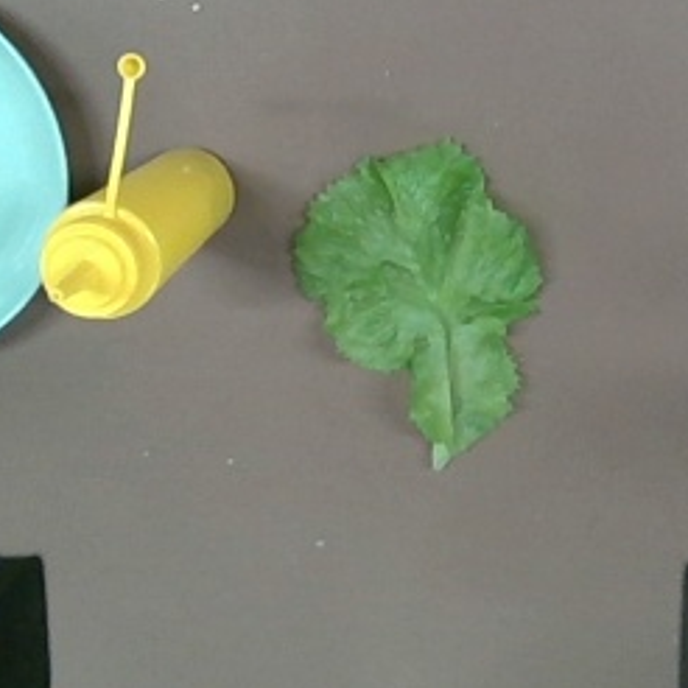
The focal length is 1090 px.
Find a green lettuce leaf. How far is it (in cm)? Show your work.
Location: (418, 272)
Edge pixels: (349, 174), (513, 400)
Size in pixels = sqrt((513 - 349)**2 + (400 - 174)**2) = 279 px
True size ~ 14.6 cm
Depth = focal length * true size / size in pixels = 1090 * 14.6 / 279 = 57.0 cm
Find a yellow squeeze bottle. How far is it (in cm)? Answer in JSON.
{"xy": [124, 239], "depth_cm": 40.8}
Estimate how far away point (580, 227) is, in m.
0.556
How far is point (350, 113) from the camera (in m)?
0.547
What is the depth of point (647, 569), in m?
0.591
